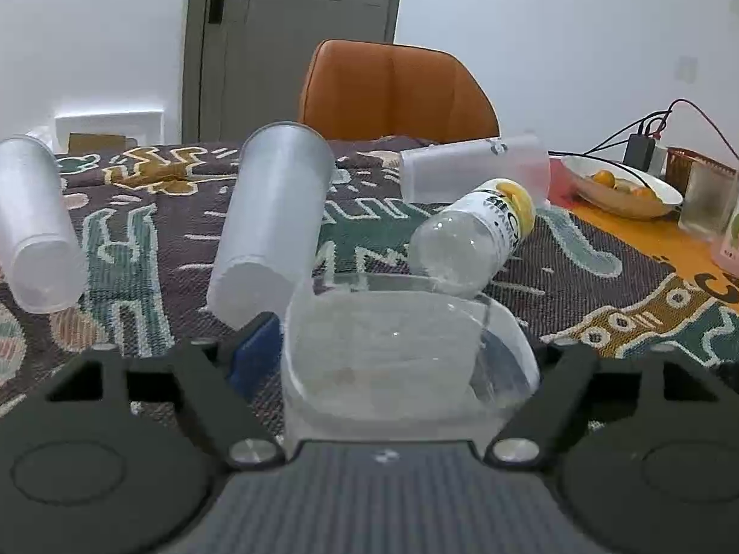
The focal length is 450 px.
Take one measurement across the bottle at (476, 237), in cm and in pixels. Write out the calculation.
True size ≈ 5.9 cm
Endpoints: (444, 208), (505, 262)
Size in pixels = sqrt((505 - 444)^2 + (262 - 208)^2) = 81 px
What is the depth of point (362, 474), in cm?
5.4
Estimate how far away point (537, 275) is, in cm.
34.9
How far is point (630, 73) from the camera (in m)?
0.903
